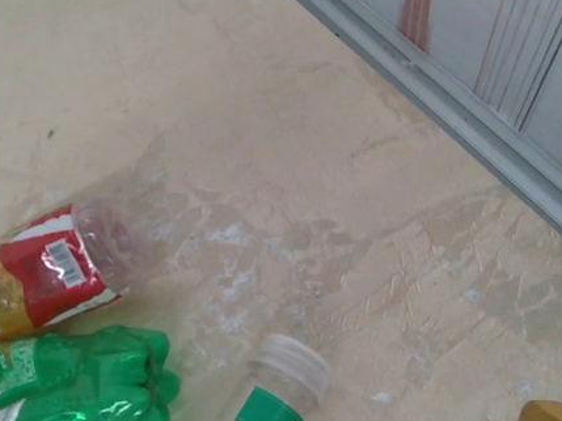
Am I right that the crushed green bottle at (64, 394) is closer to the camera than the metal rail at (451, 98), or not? Yes
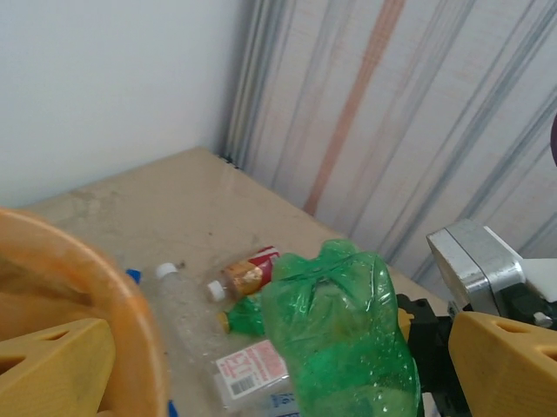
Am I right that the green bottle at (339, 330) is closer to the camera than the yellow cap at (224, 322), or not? Yes
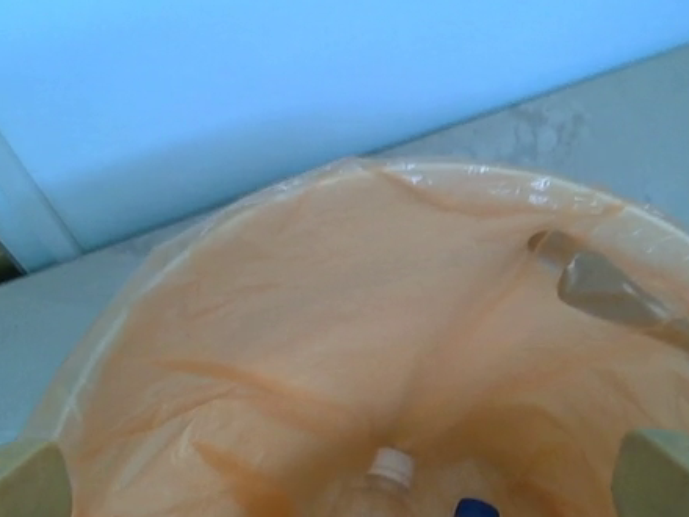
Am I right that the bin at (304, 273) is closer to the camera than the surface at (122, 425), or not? No
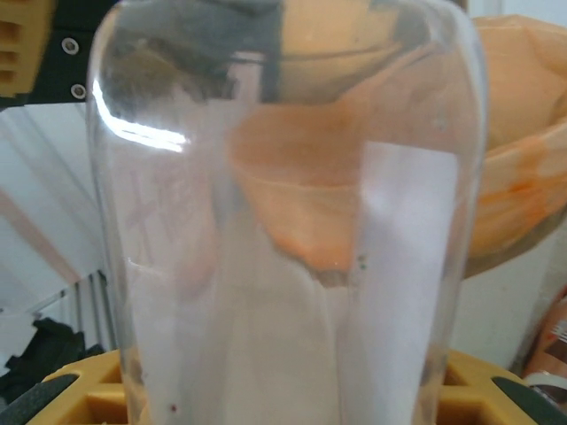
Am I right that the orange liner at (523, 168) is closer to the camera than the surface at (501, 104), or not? Yes
